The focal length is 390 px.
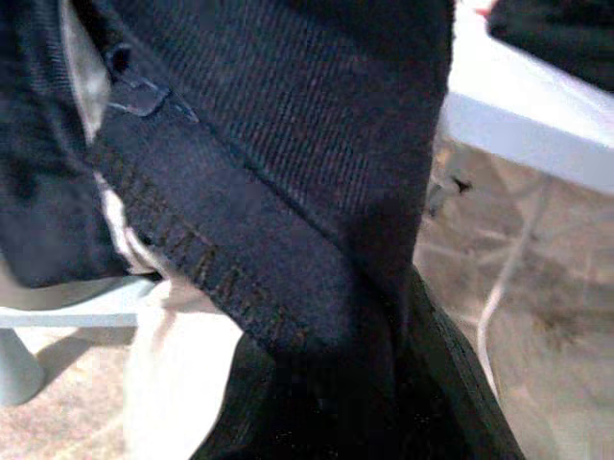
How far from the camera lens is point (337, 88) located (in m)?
0.060

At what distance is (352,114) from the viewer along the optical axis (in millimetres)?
60

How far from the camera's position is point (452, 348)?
0.209 feet

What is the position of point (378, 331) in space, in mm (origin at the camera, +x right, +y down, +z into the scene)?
(11, 16, 60)

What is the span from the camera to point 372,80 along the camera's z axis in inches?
2.41

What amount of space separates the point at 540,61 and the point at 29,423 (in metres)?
1.020

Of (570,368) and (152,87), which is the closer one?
(152,87)

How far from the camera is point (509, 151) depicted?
1.115 ft

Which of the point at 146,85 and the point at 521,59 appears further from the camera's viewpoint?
the point at 521,59

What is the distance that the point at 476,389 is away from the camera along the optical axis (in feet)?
0.201

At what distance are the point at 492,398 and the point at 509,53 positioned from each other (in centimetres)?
50.5

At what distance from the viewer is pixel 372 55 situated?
0.061 m

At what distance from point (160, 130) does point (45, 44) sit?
0.134ft

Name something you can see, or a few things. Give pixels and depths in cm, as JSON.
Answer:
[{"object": "navy fabric", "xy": [287, 192], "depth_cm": 5.8}]

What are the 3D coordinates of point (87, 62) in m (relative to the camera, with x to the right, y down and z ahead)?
(-0.047, -0.036, 0.082)

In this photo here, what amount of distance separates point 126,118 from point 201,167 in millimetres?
18

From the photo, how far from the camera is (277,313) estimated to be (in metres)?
0.057
